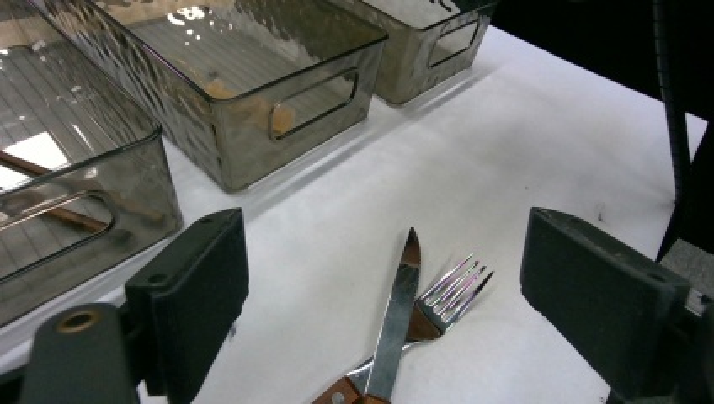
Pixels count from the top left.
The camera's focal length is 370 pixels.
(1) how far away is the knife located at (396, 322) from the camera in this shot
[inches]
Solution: The camera is 8.0 inches from the knife located at (396, 322).
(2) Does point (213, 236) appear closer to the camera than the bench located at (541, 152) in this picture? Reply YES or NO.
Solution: YES
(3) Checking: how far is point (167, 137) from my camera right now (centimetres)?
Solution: Estimated at 27.1 centimetres.
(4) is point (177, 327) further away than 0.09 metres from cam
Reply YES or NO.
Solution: NO
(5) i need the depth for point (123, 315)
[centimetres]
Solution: About 6.5 centimetres from the camera.
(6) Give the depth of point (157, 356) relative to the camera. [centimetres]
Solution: Roughly 6.5 centimetres from the viewpoint.
